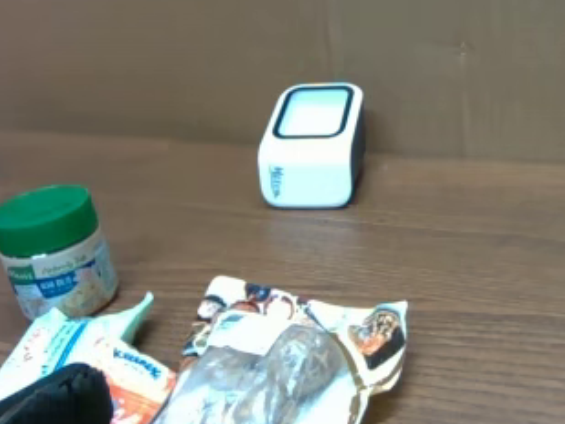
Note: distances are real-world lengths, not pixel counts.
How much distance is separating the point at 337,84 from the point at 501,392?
1.225ft

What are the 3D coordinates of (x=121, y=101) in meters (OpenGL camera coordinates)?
(-0.215, 0.154, -0.863)

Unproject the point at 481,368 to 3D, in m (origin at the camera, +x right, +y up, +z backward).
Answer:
(0.121, -0.095, -0.349)

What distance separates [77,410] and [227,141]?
2.340 ft

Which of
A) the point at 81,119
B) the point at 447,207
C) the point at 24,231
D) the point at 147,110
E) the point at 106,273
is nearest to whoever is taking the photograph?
the point at 24,231

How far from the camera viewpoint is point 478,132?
60.9 centimetres

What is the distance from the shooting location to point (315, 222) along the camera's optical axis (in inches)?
21.72

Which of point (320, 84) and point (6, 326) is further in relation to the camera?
point (320, 84)

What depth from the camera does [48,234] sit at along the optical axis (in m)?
0.44

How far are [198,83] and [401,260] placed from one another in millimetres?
419

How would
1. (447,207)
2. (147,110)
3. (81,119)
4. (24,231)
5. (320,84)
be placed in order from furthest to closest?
(81,119), (147,110), (320,84), (447,207), (24,231)

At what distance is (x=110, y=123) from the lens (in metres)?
0.90

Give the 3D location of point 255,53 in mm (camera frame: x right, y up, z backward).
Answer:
(-29, 187, -711)

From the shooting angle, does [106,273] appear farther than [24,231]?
Yes

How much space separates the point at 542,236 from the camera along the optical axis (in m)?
0.46

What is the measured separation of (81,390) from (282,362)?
0.846 ft

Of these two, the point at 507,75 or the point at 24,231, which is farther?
the point at 507,75

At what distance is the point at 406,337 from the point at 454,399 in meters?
0.06

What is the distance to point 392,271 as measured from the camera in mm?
459

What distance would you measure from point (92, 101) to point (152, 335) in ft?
1.78

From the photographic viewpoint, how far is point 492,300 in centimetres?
40.2

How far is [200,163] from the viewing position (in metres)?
0.73

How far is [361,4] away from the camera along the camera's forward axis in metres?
0.61
